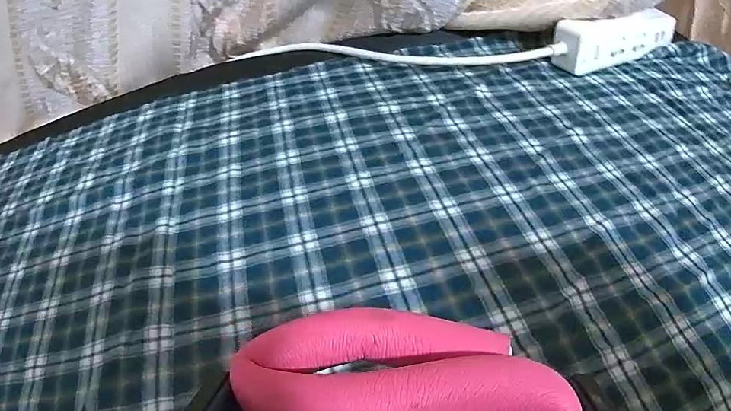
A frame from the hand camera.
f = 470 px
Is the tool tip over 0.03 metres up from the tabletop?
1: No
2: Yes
2
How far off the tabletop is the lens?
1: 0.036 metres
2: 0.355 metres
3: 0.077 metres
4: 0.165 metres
4
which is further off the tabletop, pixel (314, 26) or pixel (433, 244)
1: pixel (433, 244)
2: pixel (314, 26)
2
